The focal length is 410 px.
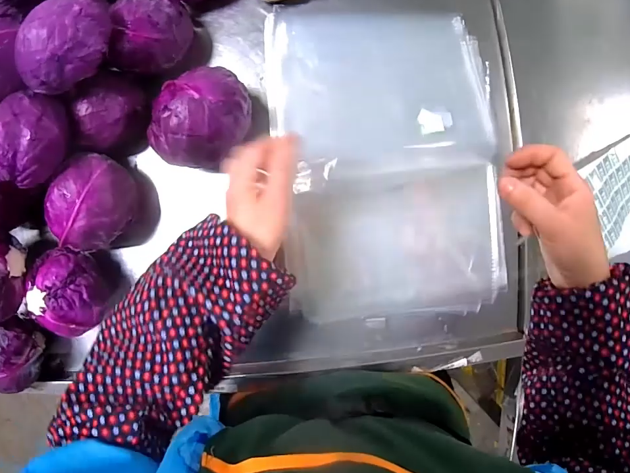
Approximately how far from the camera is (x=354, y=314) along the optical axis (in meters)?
0.49

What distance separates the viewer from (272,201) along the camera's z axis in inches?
13.34

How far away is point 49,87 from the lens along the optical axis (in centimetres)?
32.1

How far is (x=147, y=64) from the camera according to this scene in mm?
400

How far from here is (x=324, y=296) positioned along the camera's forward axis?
49.1 centimetres

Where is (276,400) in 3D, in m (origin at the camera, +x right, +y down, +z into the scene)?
(-0.042, 0.172, 0.403)

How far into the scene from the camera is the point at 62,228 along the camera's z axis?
0.38 metres

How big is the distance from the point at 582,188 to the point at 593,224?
2.9 cm

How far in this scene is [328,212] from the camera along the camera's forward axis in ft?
1.58

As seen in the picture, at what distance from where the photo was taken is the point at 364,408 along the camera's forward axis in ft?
1.18

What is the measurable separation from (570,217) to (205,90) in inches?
13.36

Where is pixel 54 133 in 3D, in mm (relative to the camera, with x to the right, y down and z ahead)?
(-271, -112, 349)

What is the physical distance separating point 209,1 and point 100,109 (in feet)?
0.72

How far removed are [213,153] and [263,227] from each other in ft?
0.37

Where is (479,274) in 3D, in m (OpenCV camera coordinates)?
(0.214, 0.047, 0.495)

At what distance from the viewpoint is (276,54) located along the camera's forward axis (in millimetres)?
466
